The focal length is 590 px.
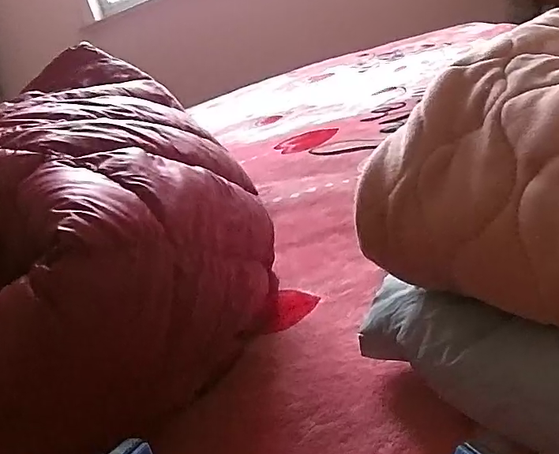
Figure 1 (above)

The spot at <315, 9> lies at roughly 2.19 m from the camera.
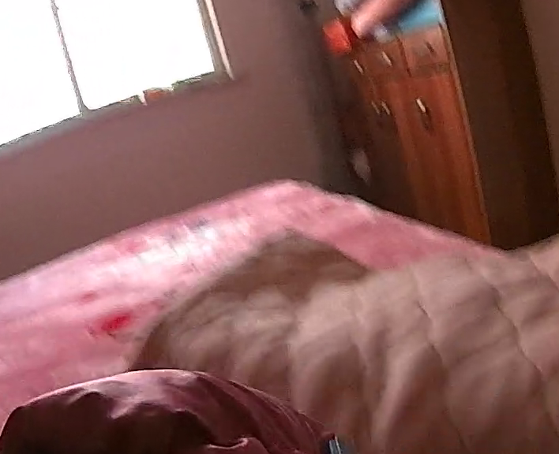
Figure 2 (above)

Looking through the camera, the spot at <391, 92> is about 1.90 m away.
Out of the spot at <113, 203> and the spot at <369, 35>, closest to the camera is the spot at <369, 35>.
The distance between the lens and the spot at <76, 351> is 0.77 m.
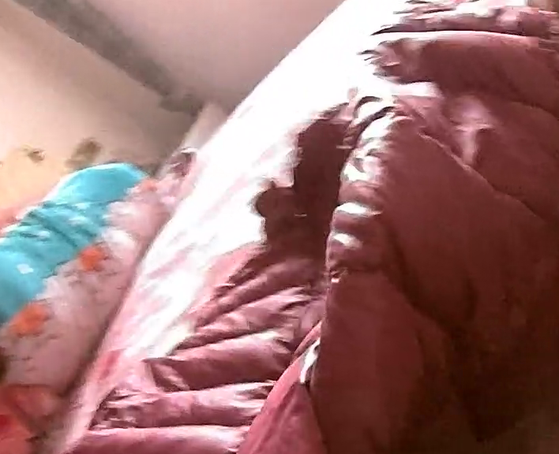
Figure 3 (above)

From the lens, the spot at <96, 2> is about 2.44 m away.
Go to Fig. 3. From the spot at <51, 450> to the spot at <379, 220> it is 0.92 m.
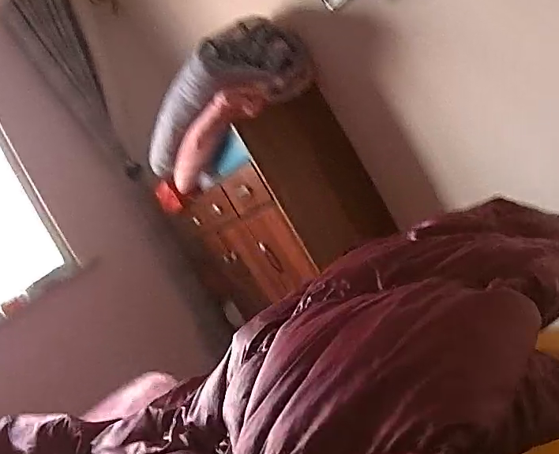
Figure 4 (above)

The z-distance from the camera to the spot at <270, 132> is 1.59 m.
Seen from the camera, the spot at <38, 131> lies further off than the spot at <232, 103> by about 0.84 m.
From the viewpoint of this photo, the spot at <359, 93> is 1.61 m away.
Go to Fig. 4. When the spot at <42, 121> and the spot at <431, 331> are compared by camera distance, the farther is the spot at <42, 121>.
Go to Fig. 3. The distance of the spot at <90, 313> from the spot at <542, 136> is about 1.01 m.
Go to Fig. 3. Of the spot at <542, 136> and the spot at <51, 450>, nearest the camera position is the spot at <542, 136>.
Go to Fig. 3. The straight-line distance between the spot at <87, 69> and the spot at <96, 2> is 0.34 m.
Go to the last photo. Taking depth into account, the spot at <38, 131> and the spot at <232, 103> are 1.26 m apart.
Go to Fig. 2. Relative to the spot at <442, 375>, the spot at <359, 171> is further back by 2.19 m.
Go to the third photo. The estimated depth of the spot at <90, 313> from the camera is 1.03 m.
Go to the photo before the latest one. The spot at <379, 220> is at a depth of 0.11 m.
